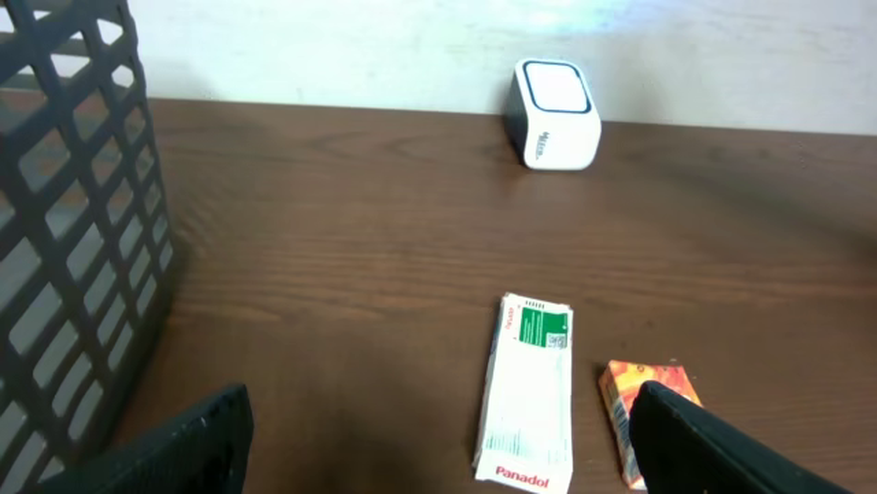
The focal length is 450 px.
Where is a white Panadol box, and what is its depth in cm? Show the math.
Pixel: (525, 437)
Endpoints: (485, 387), (571, 399)
Size in the image = sqrt((571 - 485)**2 + (399 - 387)**2) = 87 px
True size ~ 5.4 cm
Distance = focal length * true size / size in the image = 450 * 5.4 / 87 = 27.9 cm
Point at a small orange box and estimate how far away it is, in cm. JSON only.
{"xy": [625, 375], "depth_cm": 28.7}
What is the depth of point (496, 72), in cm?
57.7
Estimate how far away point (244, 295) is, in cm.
33.3
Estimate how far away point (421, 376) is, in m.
0.30
